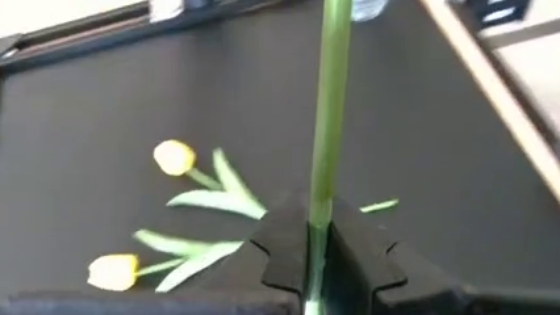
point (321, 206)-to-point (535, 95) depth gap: 54.8 inches.
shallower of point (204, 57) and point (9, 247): Point (9, 247).
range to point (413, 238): 17.2 inches.
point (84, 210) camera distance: 20.6 inches.
